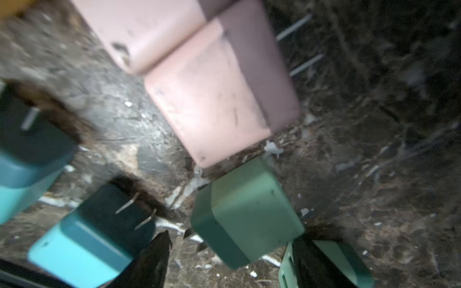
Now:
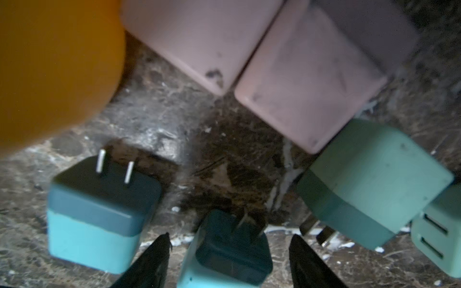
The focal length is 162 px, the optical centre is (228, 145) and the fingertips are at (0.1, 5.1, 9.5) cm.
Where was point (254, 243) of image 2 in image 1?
[136, 231]
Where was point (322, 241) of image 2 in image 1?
[200, 249]
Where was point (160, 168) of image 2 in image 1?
[62, 118]
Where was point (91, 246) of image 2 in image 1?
out of view
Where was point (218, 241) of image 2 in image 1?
[90, 215]
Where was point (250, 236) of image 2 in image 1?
[134, 223]
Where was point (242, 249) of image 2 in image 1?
[115, 230]
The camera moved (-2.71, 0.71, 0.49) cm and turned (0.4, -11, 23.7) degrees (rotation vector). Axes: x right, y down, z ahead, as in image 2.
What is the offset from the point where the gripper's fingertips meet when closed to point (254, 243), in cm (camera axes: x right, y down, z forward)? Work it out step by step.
Same point in image 1: (136, 231)
Lens distortion: small
Without the rotation = (136, 231) rotated by (-0.4, 11, -23.7) degrees = (211, 249)
Shift in x = 211 - 254 = -43 px
Pixels from centre = 211 - 228 = -17 px
Depth = (focal length × move right - pixels from centre × move ahead) / shift = (162 × (-2.71) - (-17) × 0.49) / (-43) = (-439.02 - (-8.33)) / (-43) = -430.69 / (-43) = 10.0 cm
Right of the camera ≈ 1.7 cm
Down from the camera ≈ 5.6 cm
Offset = (right, down, depth) - fingertips = (1.7, 5.6, 10.0) - (0.1, 5.1, 9.5) = (1.6, 0.5, 0.5) cm
If I closed now, would that point be between the fingertips? yes
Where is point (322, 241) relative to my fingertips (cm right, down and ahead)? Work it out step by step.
Same point in image 1: (200, 249)
Lens distortion: small, but non-square pixels can throw off triangulation
Depth ≈ 9.0 cm
Right of the camera ≈ 5.3 cm
Down from the camera ≈ 5.0 cm
Offset = (right, down, depth) - fingertips = (5.3, 5.0, 9.0) - (0.1, 5.1, 9.5) = (5.2, -0.1, -0.5) cm
If I closed now, would that point be between the fingertips? no
